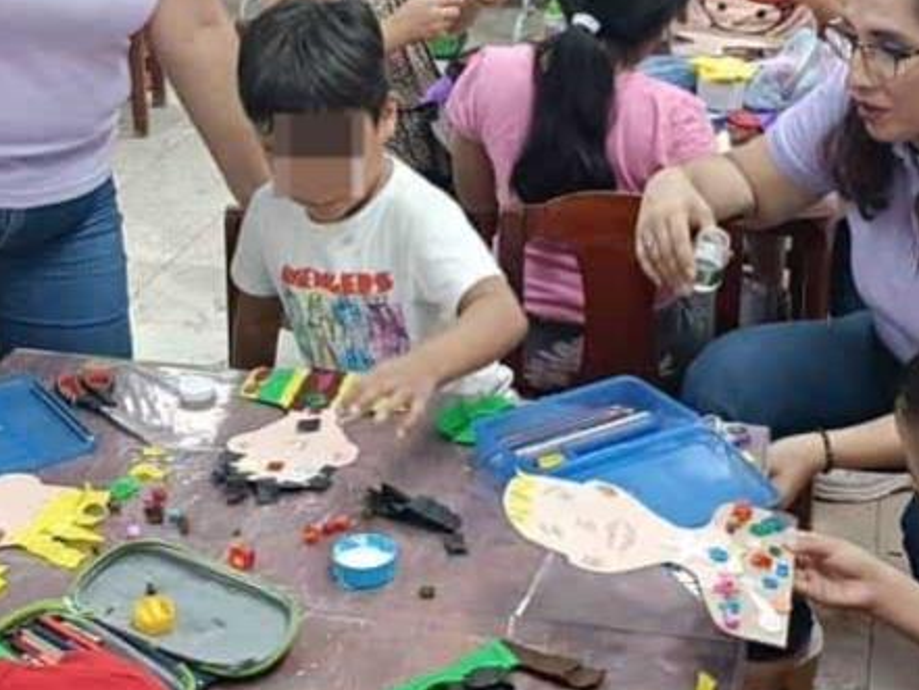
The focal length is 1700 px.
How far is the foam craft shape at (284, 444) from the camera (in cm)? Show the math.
Edges: (234, 475), (345, 429)
Real size ~ 12.2 cm
Size in the image = sqrt((345 - 234)**2 + (475 - 429)**2) = 120 px
Depth = focal length * real size / size in the image = 1700 * 12.2 / 120 = 172.8 cm
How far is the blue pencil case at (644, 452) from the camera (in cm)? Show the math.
Edges: (474, 427), (774, 494)
Real size ~ 30.8 cm
Size in the image = sqrt((774 - 474)**2 + (494 - 427)**2) = 307 px
Depth = focal length * real size / size in the image = 1700 * 30.8 / 307 = 170.6 cm
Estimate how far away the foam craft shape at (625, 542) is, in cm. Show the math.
Edges: (507, 520), (795, 566)
Real size ~ 26.4 cm
Size in the image = sqrt((795 - 507)**2 + (566 - 520)**2) = 292 px
Depth = focal length * real size / size in the image = 1700 * 26.4 / 292 = 153.7 cm
